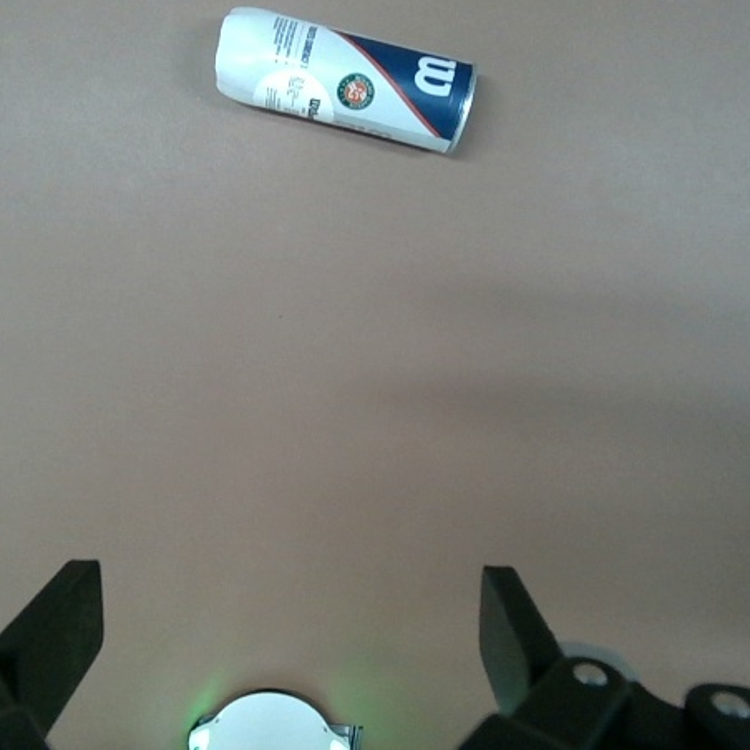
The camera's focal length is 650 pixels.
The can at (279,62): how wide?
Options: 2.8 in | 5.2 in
2.8 in
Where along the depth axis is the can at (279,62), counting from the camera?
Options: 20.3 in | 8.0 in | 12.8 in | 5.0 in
20.3 in
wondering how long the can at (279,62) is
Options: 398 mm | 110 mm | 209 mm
209 mm
